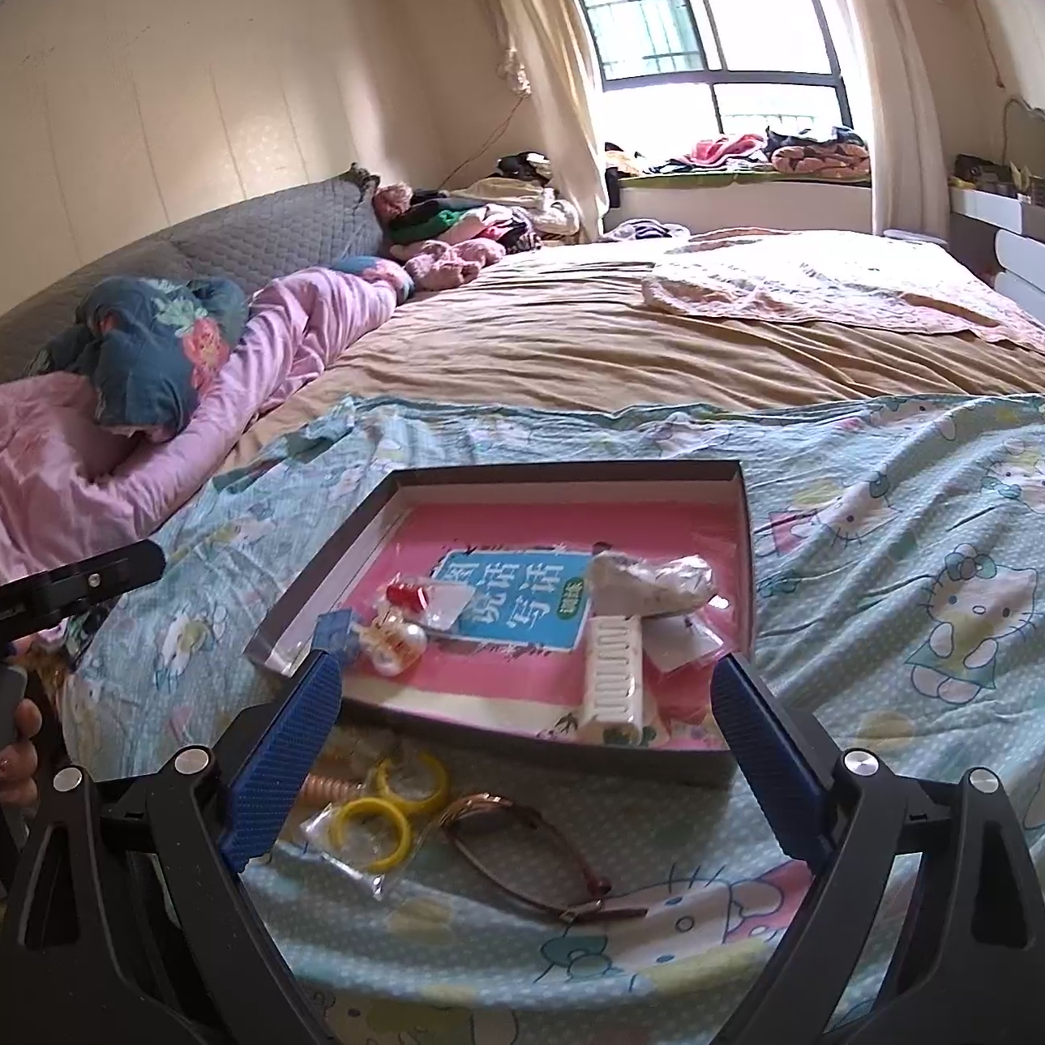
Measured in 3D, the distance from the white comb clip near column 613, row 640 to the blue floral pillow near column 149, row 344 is 70.8 cm.
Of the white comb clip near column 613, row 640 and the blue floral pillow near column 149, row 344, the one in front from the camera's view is the white comb clip.
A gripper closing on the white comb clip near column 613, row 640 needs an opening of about 2.6 cm.
